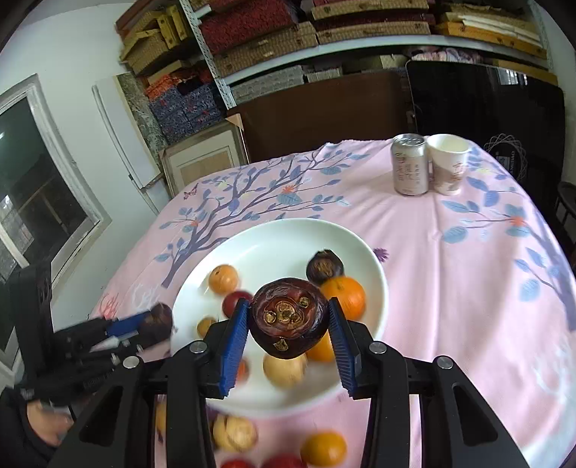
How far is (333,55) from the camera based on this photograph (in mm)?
911

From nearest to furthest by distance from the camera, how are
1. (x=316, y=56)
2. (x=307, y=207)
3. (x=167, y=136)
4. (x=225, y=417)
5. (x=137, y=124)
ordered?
(x=225, y=417) < (x=307, y=207) < (x=316, y=56) < (x=137, y=124) < (x=167, y=136)

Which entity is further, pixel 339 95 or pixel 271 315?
pixel 339 95

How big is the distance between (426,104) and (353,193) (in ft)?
2.554

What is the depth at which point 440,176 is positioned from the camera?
0.301 metres

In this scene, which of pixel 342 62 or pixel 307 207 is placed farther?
pixel 342 62

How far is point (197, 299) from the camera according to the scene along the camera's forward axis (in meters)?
0.295

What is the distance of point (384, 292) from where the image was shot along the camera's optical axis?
0.664 ft

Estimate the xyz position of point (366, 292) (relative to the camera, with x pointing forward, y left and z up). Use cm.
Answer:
(22.3, -8.1, -5.9)

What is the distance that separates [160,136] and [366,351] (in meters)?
1.785

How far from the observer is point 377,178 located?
406 millimetres

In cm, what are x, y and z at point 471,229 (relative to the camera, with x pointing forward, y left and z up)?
(24.3, -24.9, 1.0)

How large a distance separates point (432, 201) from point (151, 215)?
1.568m

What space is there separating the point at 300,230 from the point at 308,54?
39.17 inches

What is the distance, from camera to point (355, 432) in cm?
13.9

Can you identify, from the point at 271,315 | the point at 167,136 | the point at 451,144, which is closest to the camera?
the point at 271,315

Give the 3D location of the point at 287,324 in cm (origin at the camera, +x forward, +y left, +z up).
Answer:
(10.4, 0.0, -4.3)

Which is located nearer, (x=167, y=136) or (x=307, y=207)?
(x=307, y=207)

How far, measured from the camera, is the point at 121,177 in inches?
45.25

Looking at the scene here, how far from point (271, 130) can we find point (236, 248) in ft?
3.191

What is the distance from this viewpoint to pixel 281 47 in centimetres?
83.4

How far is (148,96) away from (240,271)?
1637mm

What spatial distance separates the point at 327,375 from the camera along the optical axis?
177 mm
